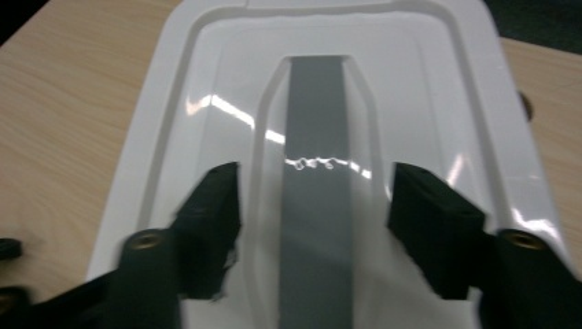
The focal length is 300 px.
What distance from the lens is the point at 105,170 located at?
0.28 meters

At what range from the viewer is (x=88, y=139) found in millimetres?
297

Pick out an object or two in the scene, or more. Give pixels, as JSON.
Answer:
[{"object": "lid", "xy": [206, 103]}, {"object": "grey handle strip", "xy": [316, 117]}]

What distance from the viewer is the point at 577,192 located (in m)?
0.23

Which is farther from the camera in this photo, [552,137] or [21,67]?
[21,67]

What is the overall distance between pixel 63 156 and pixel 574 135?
18.39 inches

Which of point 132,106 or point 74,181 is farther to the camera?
point 132,106

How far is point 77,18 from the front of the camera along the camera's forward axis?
370mm

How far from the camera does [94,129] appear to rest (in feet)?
0.99

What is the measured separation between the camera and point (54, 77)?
0.33m

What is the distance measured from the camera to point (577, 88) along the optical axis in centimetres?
27.1

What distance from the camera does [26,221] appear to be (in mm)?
268

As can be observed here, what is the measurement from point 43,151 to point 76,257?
0.12 meters

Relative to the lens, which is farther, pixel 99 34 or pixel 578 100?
pixel 99 34

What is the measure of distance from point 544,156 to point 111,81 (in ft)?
1.39

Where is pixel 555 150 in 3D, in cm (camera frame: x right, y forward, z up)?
(22.3, 24.9, 1.2)

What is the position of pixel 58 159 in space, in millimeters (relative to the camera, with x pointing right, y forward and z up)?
(-228, 291, 4)

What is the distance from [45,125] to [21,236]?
116 millimetres
